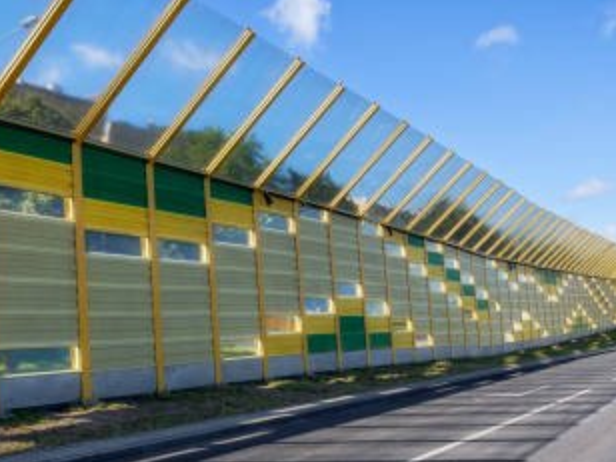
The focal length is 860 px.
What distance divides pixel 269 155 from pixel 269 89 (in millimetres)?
2442

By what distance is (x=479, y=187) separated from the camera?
132ft

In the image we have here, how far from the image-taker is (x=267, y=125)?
22750mm

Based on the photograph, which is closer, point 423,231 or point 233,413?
point 233,413

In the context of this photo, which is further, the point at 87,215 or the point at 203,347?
the point at 203,347

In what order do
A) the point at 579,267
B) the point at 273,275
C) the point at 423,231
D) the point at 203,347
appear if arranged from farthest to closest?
the point at 579,267, the point at 423,231, the point at 273,275, the point at 203,347

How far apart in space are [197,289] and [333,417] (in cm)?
527

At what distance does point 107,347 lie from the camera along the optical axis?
17.5 m

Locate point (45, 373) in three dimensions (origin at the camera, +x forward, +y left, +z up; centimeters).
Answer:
(1574, 488, -263)

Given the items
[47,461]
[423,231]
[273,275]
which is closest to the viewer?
[47,461]

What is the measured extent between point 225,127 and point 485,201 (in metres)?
22.9

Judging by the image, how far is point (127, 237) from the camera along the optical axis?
19.1 meters

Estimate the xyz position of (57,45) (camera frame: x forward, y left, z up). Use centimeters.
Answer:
(1526, 454, 337)

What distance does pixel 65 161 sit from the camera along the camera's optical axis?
17.1 metres

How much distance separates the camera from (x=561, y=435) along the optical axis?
14.6 metres

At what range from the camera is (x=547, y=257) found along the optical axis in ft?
190

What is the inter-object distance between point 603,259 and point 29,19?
68249mm

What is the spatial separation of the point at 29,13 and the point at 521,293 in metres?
43.1

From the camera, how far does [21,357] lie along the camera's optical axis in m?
15.5

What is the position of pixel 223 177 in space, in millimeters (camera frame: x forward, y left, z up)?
(22650, 2263, 1438)

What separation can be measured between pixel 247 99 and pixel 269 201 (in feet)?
14.4

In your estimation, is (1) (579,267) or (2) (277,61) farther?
(1) (579,267)

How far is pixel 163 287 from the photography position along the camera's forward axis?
19578mm
